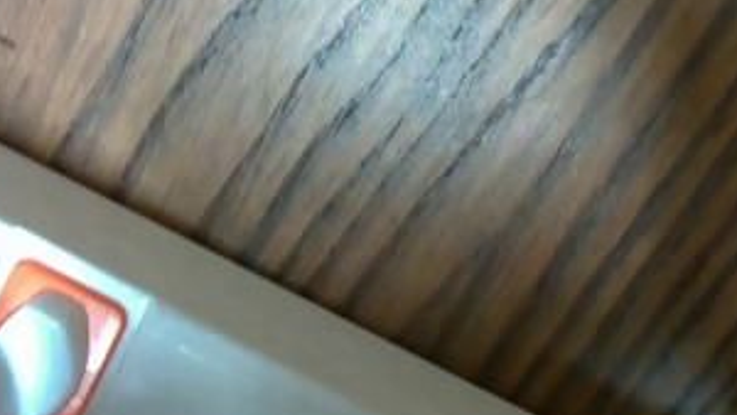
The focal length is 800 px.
Q: So how far is the spot at pixel (539, 67) from the spot at pixel (50, 386), in metres? Format: JSON
A: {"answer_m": 0.070}
Q: What is the Euclidean distance between the spot at pixel (379, 232) and the spot at pixel (620, 20), in metres? Format: JSON
A: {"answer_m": 0.041}
Q: If I'm looking through this camera, how far away is the spot at pixel (620, 20), in metres? Format: JSON
A: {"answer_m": 0.093}
Q: Tell me the distance between the spot at pixel (581, 379) and the spot at pixel (718, 128). (in metres) Format: JSON
A: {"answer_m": 0.038}
Q: what is distance of the spot at pixel (718, 128) to the camera
(in metres) Format: JSON
A: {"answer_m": 0.093}
Q: How far away from the viewer does the spot at pixel (581, 379) sit, in metres? Format: JSON
A: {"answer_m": 0.106}
Q: please estimate depth for the spot at pixel (379, 232)
(in metres) Format: JSON
A: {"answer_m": 0.107}
Q: What is the depth value of the spot at pixel (539, 67), in metres? Format: JSON
A: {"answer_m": 0.096}
